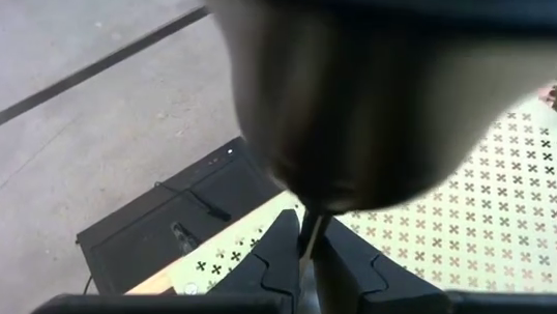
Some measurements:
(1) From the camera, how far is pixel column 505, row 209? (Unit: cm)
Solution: 23.6
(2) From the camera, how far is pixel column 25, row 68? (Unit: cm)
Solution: 157.1
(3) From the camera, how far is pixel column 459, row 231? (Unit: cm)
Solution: 23.1
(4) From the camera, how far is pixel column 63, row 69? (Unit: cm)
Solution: 155.2
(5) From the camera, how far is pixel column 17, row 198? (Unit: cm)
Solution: 128.9
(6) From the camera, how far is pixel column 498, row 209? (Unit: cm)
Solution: 23.6
